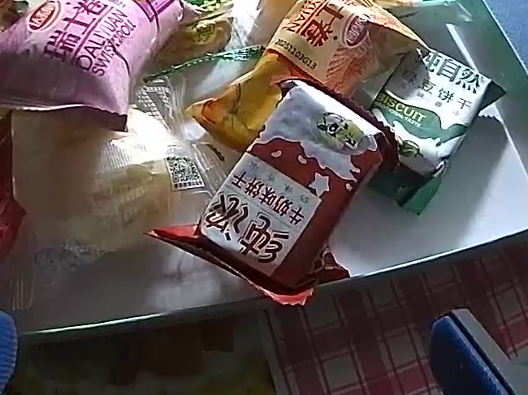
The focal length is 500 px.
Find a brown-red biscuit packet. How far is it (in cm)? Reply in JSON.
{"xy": [293, 193], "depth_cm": 16.1}
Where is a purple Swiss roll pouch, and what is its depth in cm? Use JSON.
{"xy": [70, 46], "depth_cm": 15.7}
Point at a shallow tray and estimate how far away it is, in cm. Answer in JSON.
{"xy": [517, 193], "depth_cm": 19.9}
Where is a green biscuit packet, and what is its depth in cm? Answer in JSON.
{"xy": [438, 112], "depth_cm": 19.3}
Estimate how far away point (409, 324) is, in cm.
18.1
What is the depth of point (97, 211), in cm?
17.5
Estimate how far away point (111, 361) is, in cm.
18.8
